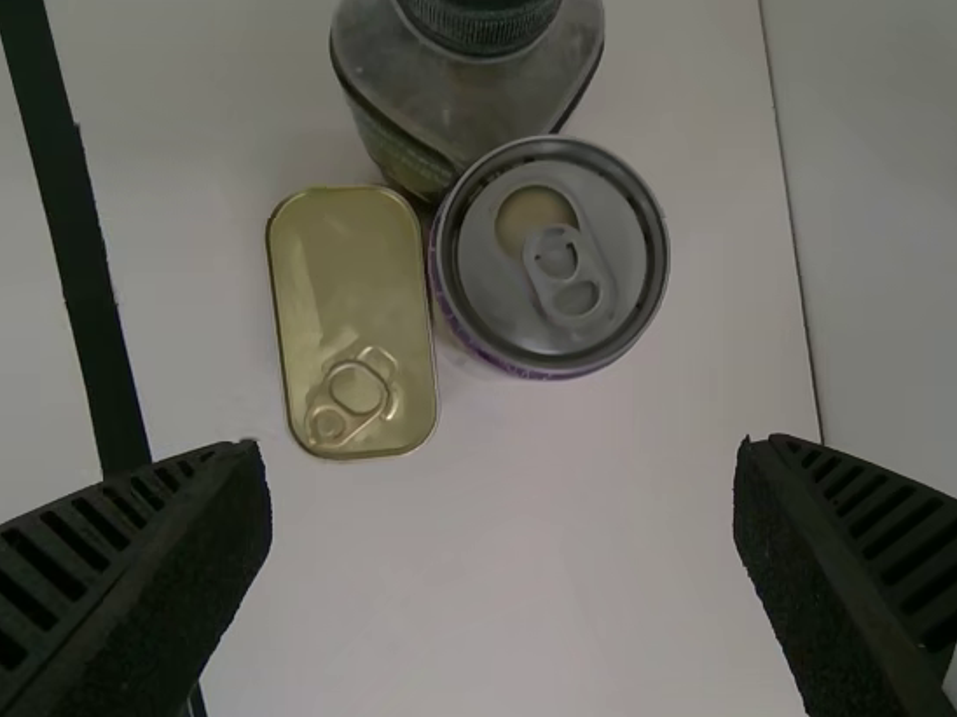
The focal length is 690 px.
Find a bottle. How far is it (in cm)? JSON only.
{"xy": [472, 98], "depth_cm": 17.1}
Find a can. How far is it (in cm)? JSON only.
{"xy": [550, 257], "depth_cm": 15.9}
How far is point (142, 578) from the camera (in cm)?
7.8
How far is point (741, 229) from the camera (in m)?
0.324
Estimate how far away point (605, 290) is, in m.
0.160
